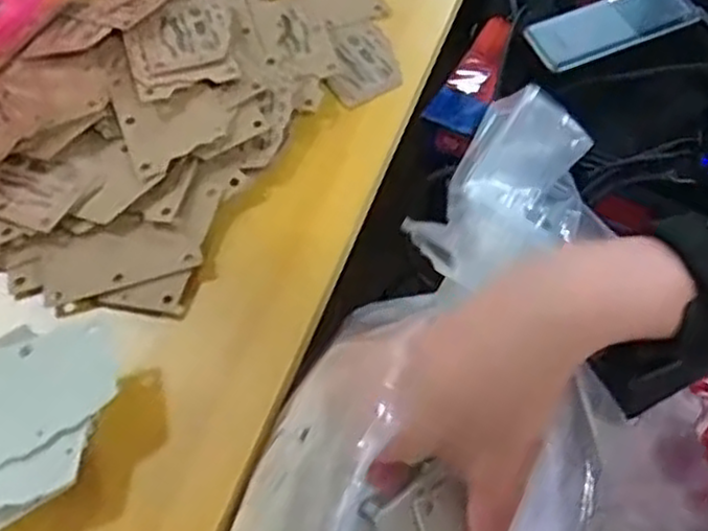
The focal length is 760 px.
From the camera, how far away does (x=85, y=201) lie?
46.8 cm

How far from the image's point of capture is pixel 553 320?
288 millimetres

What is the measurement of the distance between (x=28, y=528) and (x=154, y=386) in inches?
3.06

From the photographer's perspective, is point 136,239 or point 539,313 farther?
point 136,239

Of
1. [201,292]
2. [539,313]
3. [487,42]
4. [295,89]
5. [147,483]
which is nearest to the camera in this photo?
[539,313]

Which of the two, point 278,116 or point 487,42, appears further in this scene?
point 487,42

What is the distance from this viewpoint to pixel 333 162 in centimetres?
48.7

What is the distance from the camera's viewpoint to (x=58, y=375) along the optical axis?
0.401m

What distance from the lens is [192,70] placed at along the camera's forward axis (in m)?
0.489

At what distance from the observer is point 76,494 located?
396 millimetres

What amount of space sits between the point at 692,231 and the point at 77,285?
0.322 meters

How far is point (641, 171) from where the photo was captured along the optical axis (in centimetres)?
48.7

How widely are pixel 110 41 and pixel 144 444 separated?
0.254m

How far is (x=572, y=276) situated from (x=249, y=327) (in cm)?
20.8

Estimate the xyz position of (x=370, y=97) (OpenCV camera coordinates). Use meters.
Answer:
(0.013, -0.111, 0.506)

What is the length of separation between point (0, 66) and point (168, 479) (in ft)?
0.933

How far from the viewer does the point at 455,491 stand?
33.6cm

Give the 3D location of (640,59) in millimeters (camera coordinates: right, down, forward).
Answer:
(208, -152, 524)

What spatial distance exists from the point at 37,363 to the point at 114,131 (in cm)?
15.0

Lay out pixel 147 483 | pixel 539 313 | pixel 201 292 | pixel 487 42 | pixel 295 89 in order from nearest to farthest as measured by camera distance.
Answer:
pixel 539 313
pixel 147 483
pixel 201 292
pixel 295 89
pixel 487 42

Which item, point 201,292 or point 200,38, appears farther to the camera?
point 200,38

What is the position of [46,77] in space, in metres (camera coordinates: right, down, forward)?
(-0.180, -0.116, 0.512)

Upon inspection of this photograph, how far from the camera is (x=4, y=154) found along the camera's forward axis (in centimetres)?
49.2
